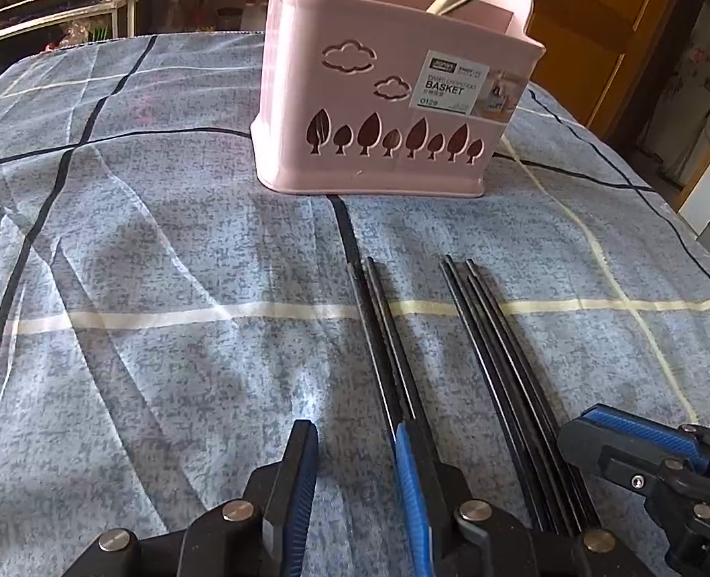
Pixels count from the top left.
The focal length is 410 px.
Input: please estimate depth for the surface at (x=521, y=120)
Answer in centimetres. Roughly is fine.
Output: Around 40 cm.
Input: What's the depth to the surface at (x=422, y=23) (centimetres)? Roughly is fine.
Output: Around 17 cm.
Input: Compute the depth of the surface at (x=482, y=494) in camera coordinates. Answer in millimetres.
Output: Around 126 mm.
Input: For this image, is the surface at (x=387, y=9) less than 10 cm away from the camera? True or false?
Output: False.
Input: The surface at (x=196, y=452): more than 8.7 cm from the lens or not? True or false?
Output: True.
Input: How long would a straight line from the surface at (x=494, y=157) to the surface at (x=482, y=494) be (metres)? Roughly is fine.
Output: Around 0.26 m.
